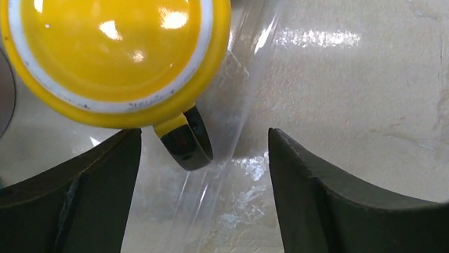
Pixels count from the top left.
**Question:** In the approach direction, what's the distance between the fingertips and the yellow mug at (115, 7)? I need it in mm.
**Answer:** 10mm

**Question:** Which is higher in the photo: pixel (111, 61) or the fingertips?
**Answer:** pixel (111, 61)

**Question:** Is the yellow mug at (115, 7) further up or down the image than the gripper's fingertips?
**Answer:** up

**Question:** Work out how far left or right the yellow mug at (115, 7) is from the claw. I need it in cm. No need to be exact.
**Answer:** 3cm to the left

